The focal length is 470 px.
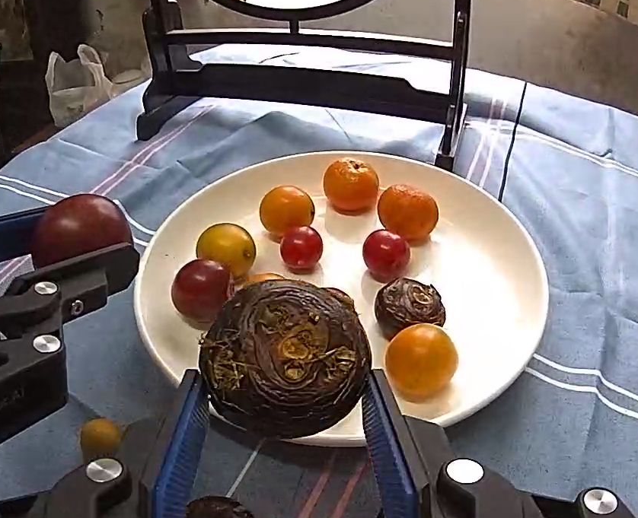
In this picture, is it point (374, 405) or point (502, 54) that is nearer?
point (374, 405)

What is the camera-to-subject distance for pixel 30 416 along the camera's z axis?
9.2 centimetres

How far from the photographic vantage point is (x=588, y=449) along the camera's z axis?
20.9 cm

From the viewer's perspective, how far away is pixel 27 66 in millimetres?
1339

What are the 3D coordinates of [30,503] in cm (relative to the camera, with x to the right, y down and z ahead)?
(-5.3, 4.5, 6.6)

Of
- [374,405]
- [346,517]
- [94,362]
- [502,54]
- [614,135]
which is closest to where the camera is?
[374,405]

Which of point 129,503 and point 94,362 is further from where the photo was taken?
point 94,362

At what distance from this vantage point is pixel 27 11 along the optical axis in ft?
3.914

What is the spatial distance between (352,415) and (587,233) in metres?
0.263

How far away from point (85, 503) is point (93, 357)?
0.230m

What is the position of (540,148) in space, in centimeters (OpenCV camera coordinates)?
(24.0, -11.8, 45.7)

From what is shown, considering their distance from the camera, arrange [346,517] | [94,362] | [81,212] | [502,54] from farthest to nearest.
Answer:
[502,54] > [94,362] > [346,517] > [81,212]

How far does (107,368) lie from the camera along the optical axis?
0.262 meters

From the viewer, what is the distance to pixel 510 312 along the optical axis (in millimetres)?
266

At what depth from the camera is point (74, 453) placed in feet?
0.708

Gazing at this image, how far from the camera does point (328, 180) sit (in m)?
0.356

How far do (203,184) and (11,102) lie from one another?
1.610 metres

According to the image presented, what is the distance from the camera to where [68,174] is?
0.441m

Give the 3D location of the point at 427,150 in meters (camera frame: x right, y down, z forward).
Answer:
(0.111, -0.110, 0.458)

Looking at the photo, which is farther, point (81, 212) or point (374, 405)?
point (81, 212)

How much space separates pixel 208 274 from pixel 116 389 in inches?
3.48

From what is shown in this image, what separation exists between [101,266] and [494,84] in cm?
56.8

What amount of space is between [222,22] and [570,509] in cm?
140.2
